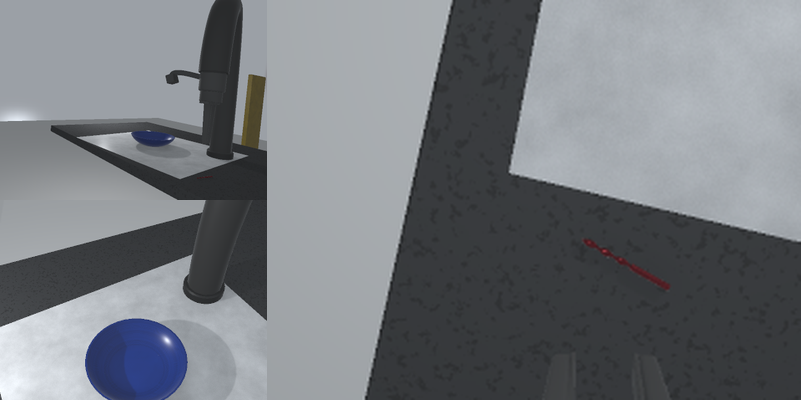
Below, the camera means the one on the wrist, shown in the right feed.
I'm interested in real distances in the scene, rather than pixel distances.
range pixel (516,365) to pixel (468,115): 13.3 cm
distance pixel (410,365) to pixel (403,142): 68.2 cm
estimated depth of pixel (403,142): 92.4 cm
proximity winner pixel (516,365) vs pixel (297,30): pixel (516,365)
